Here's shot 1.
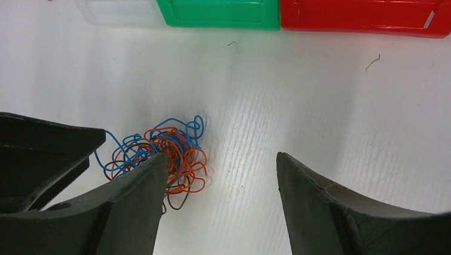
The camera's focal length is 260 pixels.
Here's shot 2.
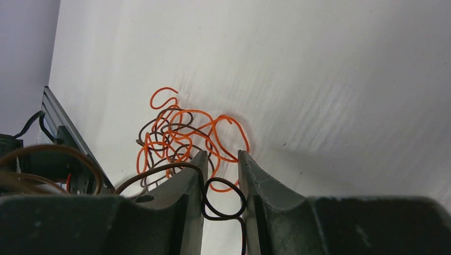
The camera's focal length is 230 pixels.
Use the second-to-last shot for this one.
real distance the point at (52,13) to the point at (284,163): 436 mm.
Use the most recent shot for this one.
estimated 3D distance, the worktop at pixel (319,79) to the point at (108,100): 300 mm.
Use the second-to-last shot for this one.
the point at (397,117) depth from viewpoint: 219 mm.
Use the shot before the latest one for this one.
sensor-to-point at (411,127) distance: 215 mm.
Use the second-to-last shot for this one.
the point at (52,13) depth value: 388 mm.
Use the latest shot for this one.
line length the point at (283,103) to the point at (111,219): 133 mm.
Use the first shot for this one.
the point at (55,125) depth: 206 mm.
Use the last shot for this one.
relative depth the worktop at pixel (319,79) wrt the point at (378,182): 21 mm.
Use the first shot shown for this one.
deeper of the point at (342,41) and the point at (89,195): The point at (342,41).
